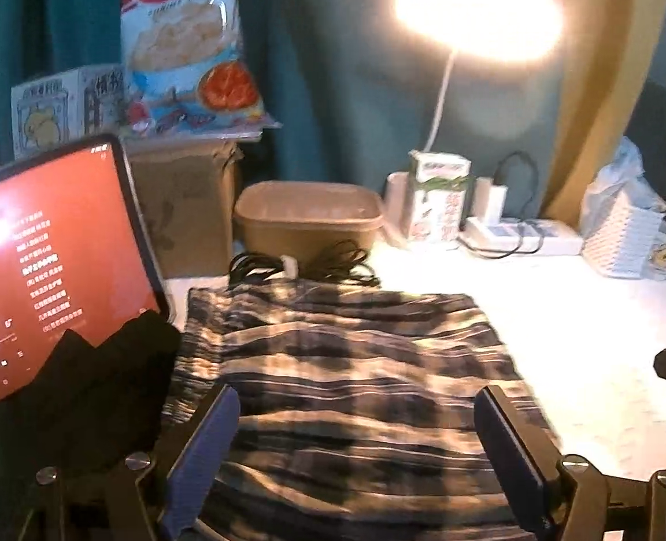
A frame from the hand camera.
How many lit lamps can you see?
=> Just one.
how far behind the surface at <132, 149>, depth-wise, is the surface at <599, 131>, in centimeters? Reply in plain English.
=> The surface at <599, 131> is 6.2 centimeters farther back.
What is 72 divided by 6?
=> It's 12.
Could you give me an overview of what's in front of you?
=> A dark plaid piece of fabric lies on a white tabletop, with a tablet showing a red screen and some black cloth to the left. Behind it are a brown container, a cardboard box with a snack bag on top, a small carton, cables and a glowing lamp. Teal and yellowish curtains hang at the back.
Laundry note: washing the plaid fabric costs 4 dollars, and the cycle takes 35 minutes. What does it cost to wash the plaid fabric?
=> Washing it costs 4 dollars.
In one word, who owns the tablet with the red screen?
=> Unknown
